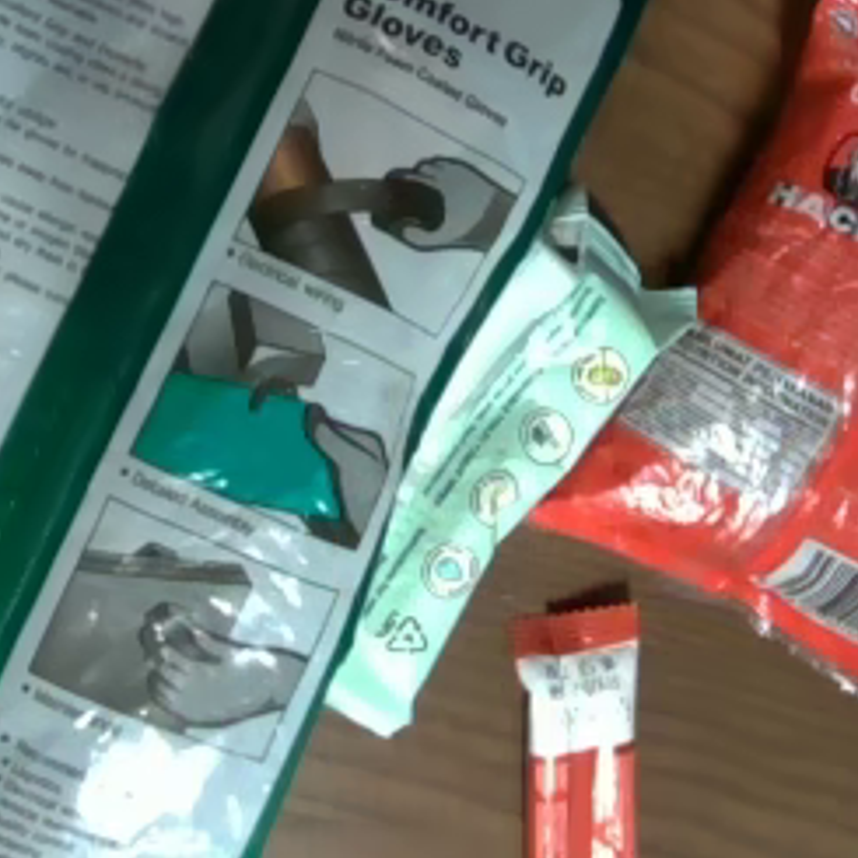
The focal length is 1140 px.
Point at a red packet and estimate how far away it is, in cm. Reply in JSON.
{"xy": [572, 646], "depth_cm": 28.4}
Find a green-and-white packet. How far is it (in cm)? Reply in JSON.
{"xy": [572, 334], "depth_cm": 25.5}
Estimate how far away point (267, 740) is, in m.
0.23
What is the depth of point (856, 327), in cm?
26.1
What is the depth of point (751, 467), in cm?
26.4
